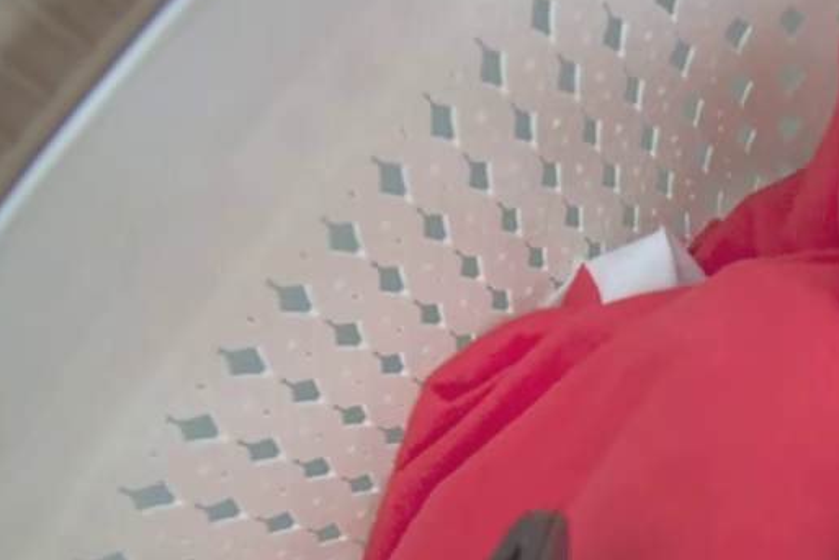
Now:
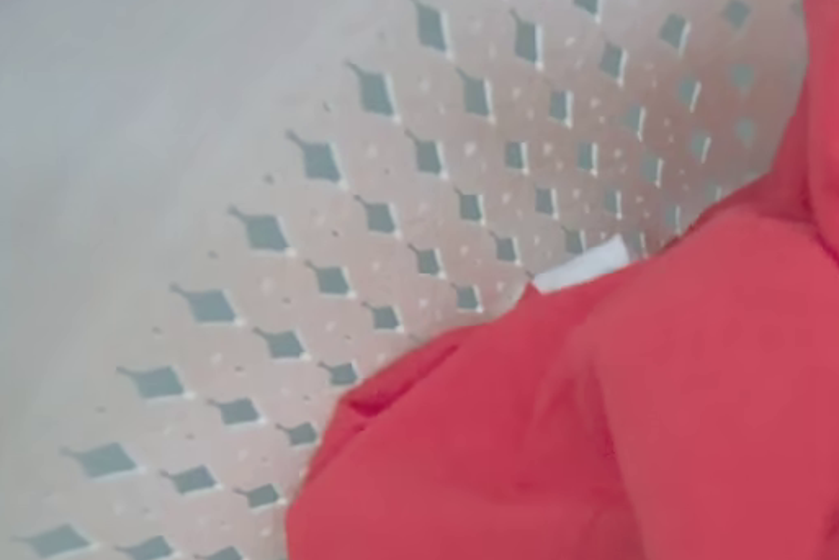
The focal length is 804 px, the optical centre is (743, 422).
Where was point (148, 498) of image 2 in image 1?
[226, 463]
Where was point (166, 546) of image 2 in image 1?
[235, 507]
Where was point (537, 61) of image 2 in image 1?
[619, 51]
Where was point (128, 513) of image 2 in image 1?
[209, 475]
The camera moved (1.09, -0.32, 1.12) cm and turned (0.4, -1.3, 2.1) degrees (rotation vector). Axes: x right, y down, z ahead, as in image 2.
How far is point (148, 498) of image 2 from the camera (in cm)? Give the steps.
In image 1: (226, 463)
Lens distortion: too large to triangulate
Estimated depth ≈ 12.1 cm
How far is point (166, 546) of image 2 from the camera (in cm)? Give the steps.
In image 1: (235, 507)
Lens distortion: too large to triangulate
Estimated depth ≈ 12.9 cm
